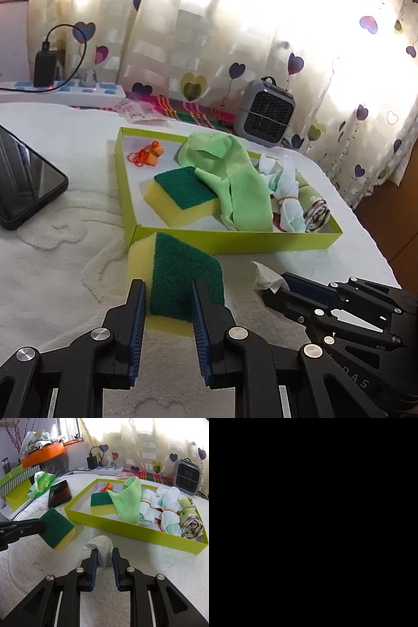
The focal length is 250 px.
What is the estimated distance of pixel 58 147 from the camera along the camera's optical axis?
0.243 metres

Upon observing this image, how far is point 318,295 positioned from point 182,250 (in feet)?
0.395

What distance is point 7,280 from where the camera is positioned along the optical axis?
12.5cm

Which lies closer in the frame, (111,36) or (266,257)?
(266,257)

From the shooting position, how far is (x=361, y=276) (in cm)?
32.3

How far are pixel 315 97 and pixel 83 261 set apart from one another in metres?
0.675

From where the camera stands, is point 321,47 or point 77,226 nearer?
point 77,226

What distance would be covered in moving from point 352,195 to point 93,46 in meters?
1.030

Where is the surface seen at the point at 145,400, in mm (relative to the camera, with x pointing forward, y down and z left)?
(116, 118, 34)

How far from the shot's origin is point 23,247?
0.485 ft

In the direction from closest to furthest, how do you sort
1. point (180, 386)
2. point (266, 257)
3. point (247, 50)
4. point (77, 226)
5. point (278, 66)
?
point (180, 386), point (77, 226), point (266, 257), point (247, 50), point (278, 66)

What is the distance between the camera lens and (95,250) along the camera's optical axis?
178 mm

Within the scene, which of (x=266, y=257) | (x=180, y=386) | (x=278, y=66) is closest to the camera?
(x=180, y=386)

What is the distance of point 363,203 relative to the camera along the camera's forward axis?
999 millimetres

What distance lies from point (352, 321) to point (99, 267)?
291 millimetres

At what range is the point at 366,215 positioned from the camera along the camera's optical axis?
0.990m

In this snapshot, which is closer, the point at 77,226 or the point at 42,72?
the point at 77,226

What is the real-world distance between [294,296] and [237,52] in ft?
1.726

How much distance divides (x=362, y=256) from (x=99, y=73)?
622 mm

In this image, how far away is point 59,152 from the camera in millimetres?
238

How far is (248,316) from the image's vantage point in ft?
0.645

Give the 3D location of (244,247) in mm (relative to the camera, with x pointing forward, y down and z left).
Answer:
(233, 37, -35)

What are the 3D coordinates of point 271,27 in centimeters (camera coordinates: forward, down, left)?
(45.5, -42.3, -16.7)
